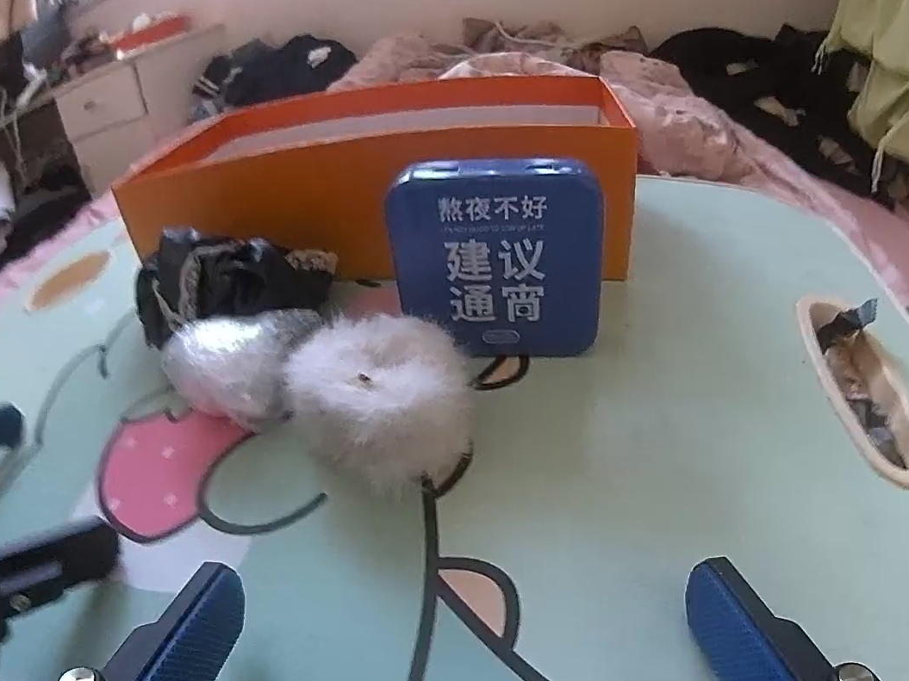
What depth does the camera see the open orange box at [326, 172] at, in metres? 0.195
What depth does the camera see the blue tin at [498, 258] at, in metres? 0.156
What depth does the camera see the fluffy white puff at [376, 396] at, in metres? 0.129
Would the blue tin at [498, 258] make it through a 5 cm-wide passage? no
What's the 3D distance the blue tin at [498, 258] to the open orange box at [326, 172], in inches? 3.6
